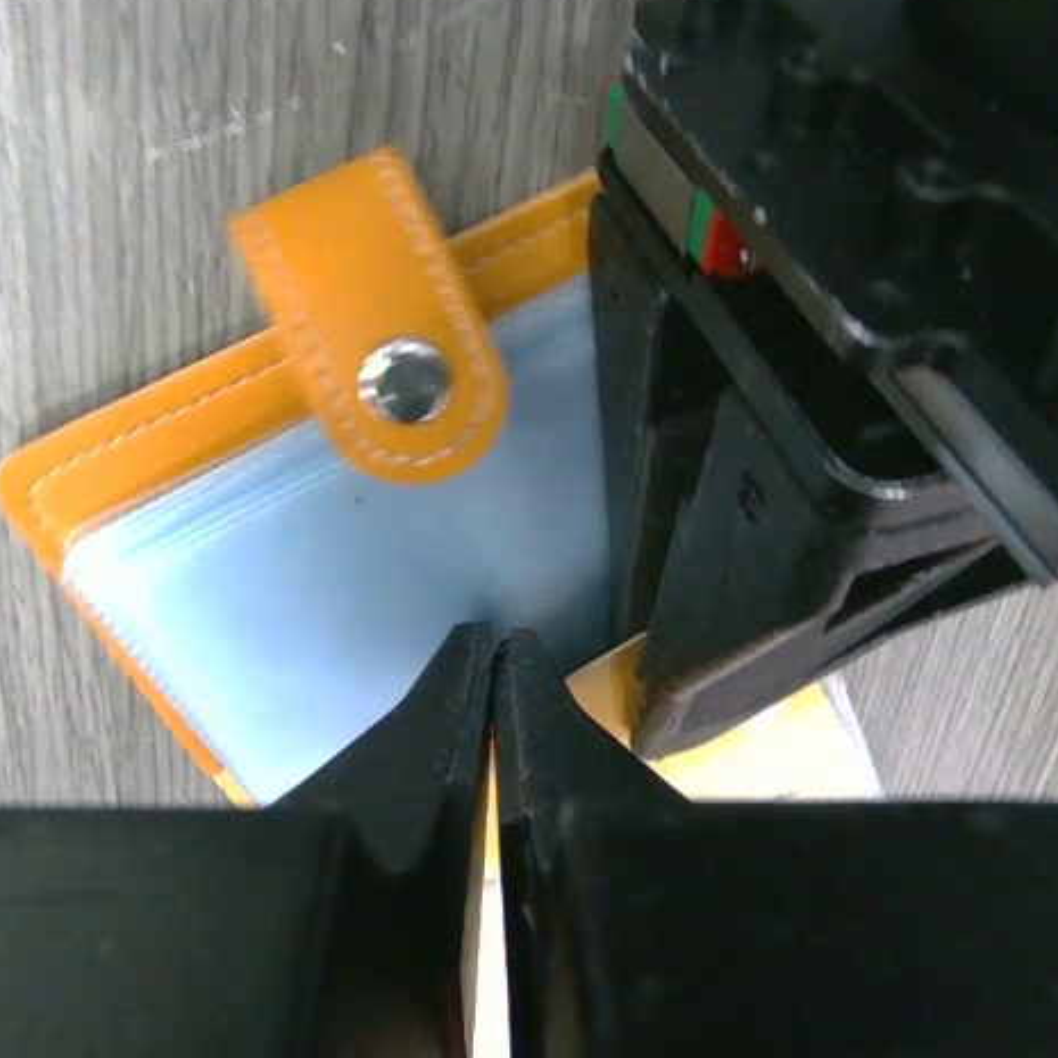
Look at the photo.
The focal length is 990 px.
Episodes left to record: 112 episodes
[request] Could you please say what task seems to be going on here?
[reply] Black grippers seem to be handling or opening an orange holder with clear plastic sleeves.
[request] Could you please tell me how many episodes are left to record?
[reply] 112 episodes
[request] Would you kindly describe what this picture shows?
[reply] An orange holder with clear plastic sleeves and a snap strap lies on a grey wood-grain surface, with black gripper jaws at the bottom and another black mechanical device reaching in from the right.
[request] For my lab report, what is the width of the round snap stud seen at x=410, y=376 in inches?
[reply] 0.4
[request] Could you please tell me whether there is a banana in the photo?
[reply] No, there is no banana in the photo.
